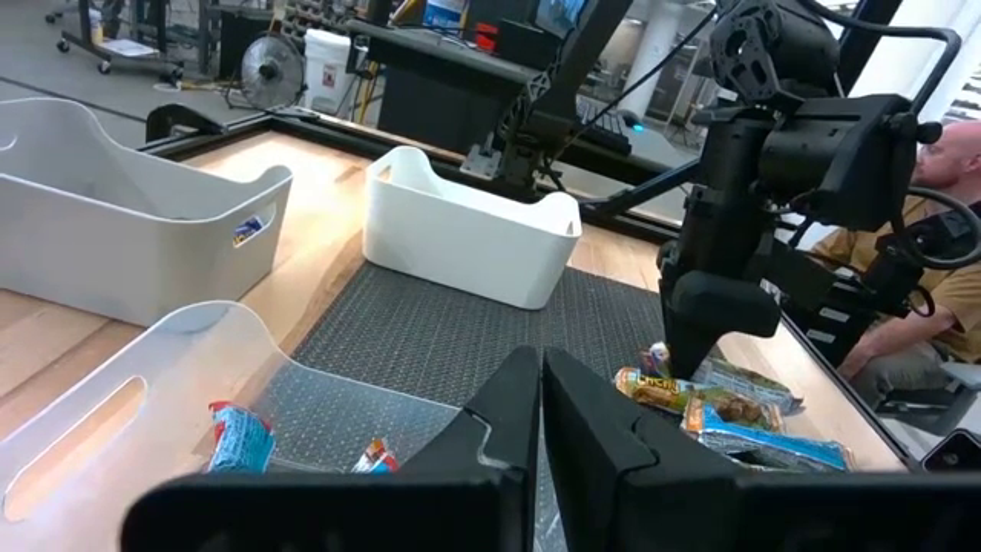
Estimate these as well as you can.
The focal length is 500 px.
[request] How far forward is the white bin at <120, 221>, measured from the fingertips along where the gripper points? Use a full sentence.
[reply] The gripper's remaining advance to be level with the white bin at <120, 221> is 7.0 inches.
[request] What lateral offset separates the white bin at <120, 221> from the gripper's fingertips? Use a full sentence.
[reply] The lateral offset of the white bin at <120, 221> from the gripper fingertips is 8.9 inches left.
